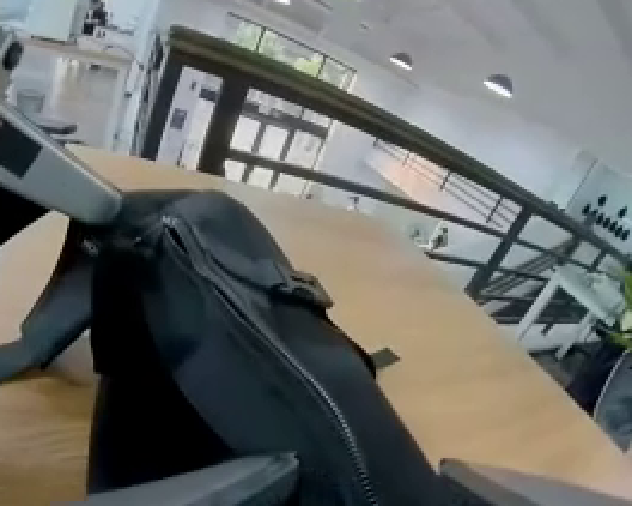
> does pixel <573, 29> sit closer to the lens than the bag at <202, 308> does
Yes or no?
No
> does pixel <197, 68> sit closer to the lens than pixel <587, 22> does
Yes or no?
Yes
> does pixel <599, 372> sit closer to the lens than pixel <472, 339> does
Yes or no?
No
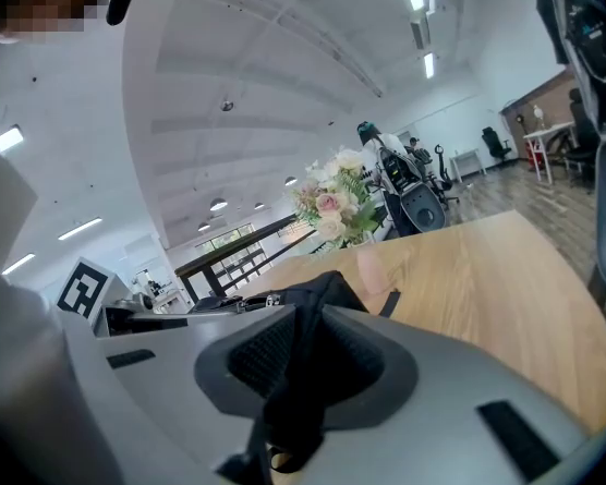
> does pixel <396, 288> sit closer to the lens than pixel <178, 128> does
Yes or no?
Yes
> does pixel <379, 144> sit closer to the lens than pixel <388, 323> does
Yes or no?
No
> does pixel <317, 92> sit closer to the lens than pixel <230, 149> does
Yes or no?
Yes
